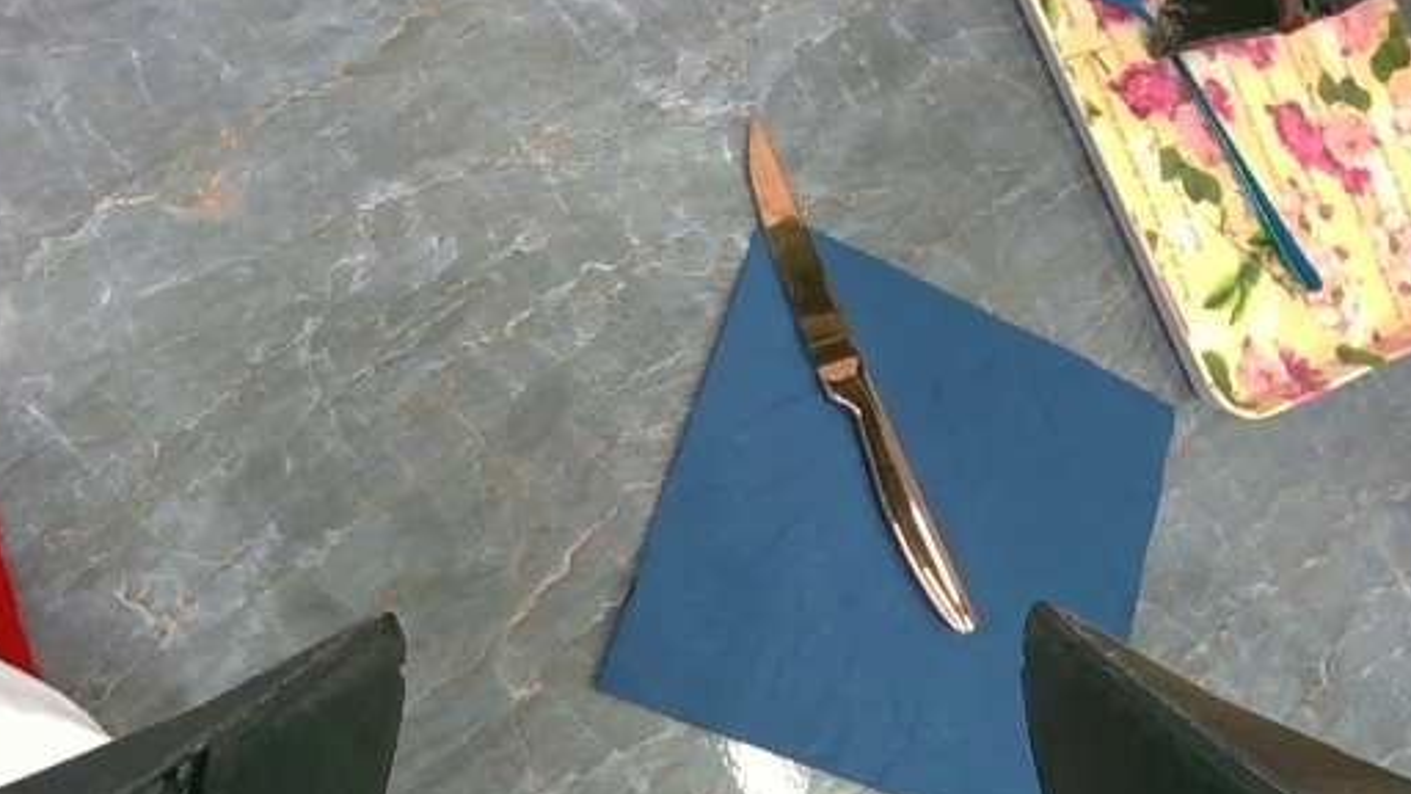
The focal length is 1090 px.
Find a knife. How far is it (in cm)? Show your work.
Position in the image: (819, 315)
Edges: (747, 148), (956, 631)
Span in the image = √((956 - 747)² + (631 - 148)²) = 526 px
True span ≈ 20.6 cm
Depth = focal length × true span / span in the image = 1090 × 20.6 / 526 = 42.7 cm
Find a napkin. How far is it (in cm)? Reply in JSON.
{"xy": [781, 632], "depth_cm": 39.6}
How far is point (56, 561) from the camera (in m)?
0.331
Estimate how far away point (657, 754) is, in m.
0.376
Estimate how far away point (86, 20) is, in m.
0.362
